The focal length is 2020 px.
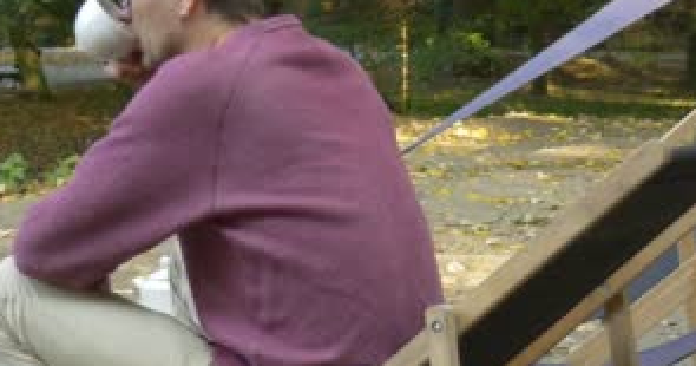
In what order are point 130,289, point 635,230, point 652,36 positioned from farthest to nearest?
1. point 652,36
2. point 130,289
3. point 635,230

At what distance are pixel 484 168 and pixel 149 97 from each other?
963cm

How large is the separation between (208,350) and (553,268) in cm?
74

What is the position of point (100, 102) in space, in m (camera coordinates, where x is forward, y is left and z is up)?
(28.25, 3.47, 1.13)

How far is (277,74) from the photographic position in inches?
137

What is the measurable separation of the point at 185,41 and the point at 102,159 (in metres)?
0.28

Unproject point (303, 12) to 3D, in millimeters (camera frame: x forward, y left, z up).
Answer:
(22370, 496, 1872)

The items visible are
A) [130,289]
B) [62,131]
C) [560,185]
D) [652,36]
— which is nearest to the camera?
[130,289]

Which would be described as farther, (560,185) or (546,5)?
(546,5)

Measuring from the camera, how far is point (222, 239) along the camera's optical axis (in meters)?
3.55

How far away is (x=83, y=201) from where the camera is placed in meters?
3.53

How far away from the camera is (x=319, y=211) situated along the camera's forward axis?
3482 millimetres

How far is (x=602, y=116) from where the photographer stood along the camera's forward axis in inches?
793

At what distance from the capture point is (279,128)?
3454 mm

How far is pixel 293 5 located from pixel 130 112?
60.3 ft

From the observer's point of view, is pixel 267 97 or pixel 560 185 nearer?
pixel 267 97

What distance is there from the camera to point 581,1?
27126 mm

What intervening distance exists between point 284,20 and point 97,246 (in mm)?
519

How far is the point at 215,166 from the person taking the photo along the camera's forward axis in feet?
11.4

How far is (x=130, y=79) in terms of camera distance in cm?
388

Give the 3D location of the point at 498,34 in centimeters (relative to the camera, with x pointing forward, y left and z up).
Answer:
(2924, -216, 213)

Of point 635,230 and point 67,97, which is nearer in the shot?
point 635,230

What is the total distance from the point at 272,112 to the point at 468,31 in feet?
71.9
